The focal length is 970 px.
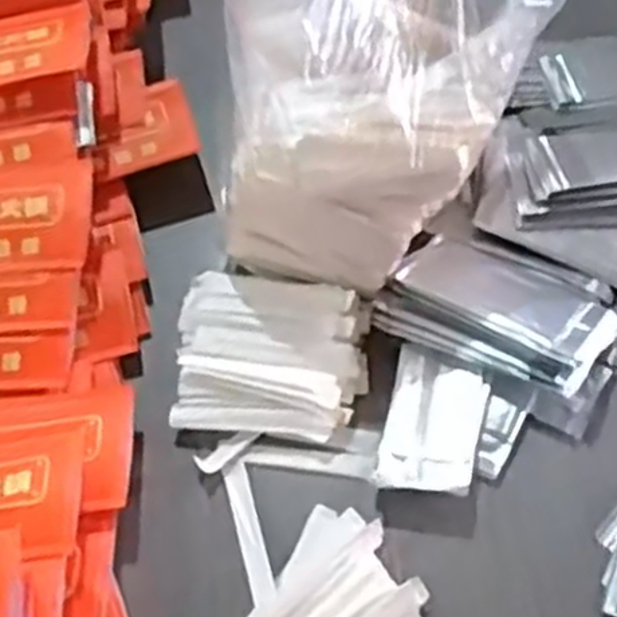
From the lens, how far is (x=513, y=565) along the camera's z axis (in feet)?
1.603

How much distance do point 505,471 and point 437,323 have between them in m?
0.091

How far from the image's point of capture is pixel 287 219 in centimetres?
54.4

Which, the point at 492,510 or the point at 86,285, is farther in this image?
the point at 86,285

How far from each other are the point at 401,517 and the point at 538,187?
0.707 feet

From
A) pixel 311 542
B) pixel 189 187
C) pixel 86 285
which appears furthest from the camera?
pixel 189 187

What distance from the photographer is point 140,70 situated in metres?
0.675

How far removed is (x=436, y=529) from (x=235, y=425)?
125 millimetres

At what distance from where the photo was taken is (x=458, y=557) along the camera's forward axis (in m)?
0.495

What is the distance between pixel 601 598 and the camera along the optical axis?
47.0 centimetres

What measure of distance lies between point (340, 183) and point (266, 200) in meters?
0.044

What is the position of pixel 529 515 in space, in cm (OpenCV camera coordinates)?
(11.6, 10.9, 50.2)

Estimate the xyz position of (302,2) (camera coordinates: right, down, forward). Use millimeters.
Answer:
(-2, -151, 482)

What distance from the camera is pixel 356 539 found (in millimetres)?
492

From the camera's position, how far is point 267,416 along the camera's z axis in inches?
21.42

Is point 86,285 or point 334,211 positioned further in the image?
point 86,285

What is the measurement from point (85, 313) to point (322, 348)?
5.67 inches

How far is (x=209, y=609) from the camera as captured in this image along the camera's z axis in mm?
496

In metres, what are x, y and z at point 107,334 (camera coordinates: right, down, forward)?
(-0.116, 0.015, 0.583)

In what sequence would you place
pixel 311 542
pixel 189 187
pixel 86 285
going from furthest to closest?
pixel 189 187 → pixel 86 285 → pixel 311 542

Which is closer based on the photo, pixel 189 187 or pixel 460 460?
pixel 460 460

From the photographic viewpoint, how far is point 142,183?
65.7 centimetres

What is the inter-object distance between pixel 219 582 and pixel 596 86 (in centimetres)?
40.1
